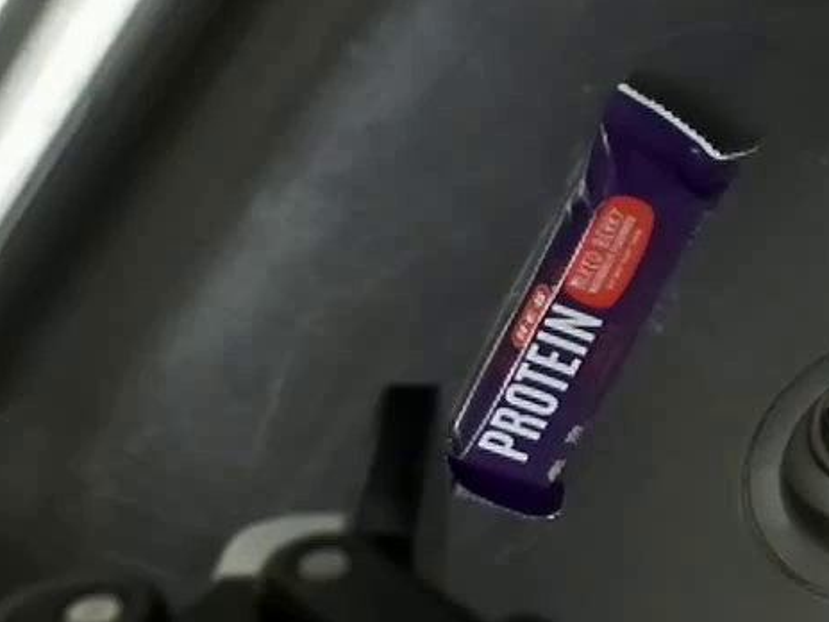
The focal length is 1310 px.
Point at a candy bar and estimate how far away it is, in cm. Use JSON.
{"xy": [585, 311], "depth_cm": 40.9}
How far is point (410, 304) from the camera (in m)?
0.41
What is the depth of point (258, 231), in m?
0.39
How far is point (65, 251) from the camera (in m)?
0.37
